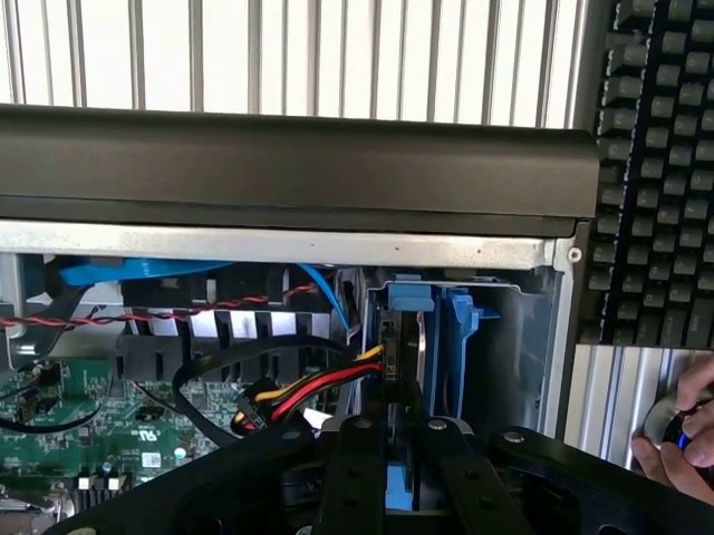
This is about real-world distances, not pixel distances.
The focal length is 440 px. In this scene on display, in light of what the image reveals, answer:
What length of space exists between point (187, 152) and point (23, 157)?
0.052m

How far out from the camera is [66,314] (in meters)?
0.185

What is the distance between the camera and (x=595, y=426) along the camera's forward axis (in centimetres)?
35.4

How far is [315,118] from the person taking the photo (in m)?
0.147

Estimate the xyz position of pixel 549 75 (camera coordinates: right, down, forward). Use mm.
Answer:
(137, -141, 310)

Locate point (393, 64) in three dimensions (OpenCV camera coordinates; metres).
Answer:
(0.026, -0.147, 0.308)

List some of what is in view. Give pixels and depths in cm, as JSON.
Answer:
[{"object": "disk", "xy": [415, 354], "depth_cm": 17.4}, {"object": "keyboard", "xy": [657, 167], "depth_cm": 28.3}, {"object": "open computer case", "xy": [289, 167], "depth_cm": 14.1}]

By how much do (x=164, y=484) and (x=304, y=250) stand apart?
0.083m

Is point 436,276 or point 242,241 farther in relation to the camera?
point 436,276

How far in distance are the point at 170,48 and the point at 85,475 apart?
1.006 ft

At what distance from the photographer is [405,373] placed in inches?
6.79

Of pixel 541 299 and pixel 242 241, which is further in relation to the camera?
pixel 541 299

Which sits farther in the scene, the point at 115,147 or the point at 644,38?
the point at 644,38

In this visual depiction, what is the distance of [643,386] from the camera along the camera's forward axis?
350 mm

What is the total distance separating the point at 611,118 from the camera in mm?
279

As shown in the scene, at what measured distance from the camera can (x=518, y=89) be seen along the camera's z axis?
31.1 centimetres

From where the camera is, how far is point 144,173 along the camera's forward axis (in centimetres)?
14.0

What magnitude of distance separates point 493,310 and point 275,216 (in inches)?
4.55
